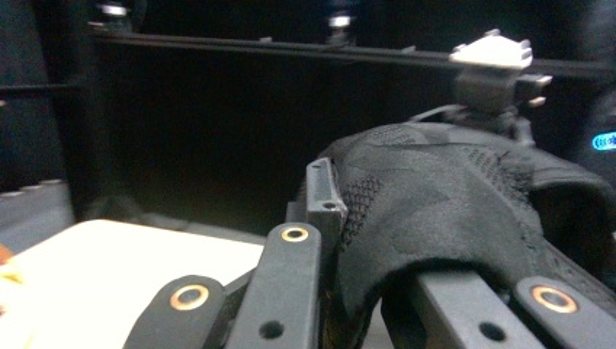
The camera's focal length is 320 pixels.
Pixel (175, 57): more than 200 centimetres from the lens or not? No
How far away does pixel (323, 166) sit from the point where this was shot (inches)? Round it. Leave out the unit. 4
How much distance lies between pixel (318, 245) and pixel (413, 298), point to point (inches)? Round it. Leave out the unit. 1
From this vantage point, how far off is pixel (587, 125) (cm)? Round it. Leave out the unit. 80
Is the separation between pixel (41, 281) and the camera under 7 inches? No
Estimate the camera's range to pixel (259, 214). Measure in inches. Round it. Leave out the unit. 49
